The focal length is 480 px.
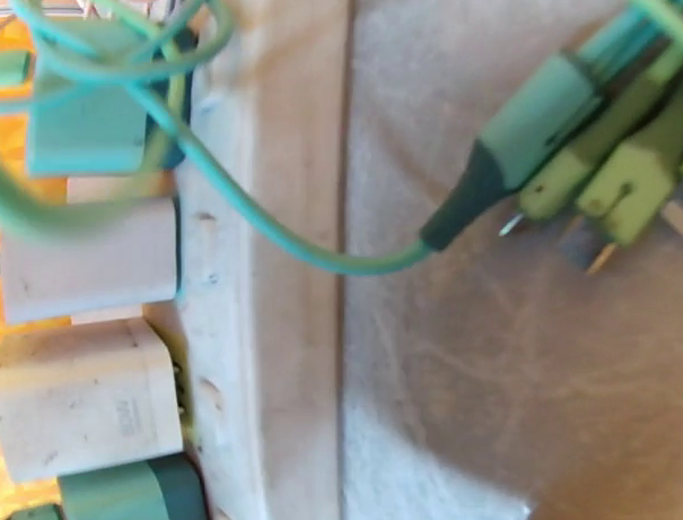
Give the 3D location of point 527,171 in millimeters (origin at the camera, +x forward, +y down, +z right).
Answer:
(71, -15, 29)

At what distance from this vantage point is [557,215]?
7.7 centimetres

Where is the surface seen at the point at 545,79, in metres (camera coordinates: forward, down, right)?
(0.065, -0.029, 0.030)

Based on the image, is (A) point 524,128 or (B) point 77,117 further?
(B) point 77,117

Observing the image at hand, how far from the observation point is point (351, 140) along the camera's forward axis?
0.116 m

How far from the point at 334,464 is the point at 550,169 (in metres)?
0.096

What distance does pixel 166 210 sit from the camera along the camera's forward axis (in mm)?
126

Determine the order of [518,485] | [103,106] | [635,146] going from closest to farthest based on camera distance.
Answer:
[635,146], [518,485], [103,106]

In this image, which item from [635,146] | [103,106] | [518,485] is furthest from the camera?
[103,106]

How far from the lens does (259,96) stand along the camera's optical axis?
0.103 metres

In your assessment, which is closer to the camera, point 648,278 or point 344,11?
point 648,278

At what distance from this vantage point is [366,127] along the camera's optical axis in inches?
4.40

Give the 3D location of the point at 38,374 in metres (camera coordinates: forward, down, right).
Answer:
(0.105, 0.028, -0.084)

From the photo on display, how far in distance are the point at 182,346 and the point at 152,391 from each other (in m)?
0.016

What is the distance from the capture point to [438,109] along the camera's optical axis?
9.6 centimetres

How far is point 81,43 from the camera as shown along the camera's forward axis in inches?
3.65

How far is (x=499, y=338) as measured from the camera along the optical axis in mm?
88

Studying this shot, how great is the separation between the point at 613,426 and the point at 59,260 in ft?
0.428

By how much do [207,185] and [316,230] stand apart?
0.030 m

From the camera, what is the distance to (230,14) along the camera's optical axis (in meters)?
0.106

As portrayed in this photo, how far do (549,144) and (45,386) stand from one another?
0.128 metres

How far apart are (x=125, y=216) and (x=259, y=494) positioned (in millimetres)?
81

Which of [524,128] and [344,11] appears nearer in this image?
[524,128]
